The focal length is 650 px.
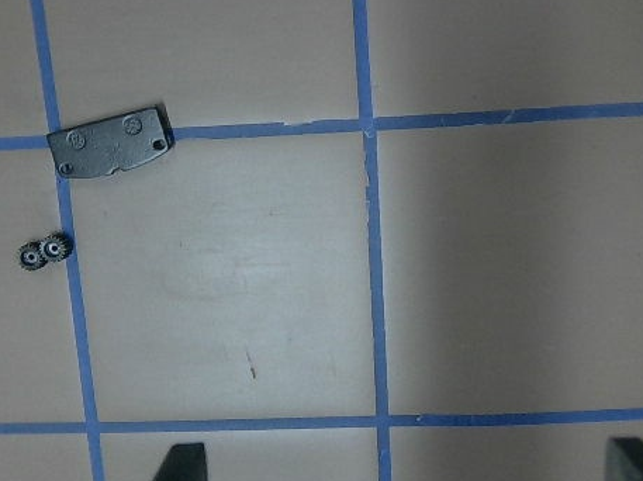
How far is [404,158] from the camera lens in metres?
0.484

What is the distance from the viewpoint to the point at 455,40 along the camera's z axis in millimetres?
462

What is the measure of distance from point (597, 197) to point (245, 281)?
0.275 m

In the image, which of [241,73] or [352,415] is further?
[352,415]

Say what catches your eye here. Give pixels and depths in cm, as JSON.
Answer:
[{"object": "gear", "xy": [44, 251], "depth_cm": 51.7}]

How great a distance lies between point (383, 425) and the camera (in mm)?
530

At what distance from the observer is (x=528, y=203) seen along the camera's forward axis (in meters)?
0.482

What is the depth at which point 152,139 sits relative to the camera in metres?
0.490

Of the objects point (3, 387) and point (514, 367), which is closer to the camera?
point (514, 367)

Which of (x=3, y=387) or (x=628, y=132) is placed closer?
(x=628, y=132)

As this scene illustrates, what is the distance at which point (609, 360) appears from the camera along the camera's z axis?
1.643 feet

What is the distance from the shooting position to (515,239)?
48.8 centimetres

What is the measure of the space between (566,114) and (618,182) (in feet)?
0.210

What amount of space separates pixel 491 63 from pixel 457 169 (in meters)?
0.080

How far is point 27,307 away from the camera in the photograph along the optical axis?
1.769ft

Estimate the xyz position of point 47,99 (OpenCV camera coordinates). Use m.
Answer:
(-0.208, -0.107, 0.501)

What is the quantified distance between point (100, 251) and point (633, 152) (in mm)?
413

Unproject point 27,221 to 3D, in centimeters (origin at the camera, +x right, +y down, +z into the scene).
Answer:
(-23.1, -1.5, 52.4)
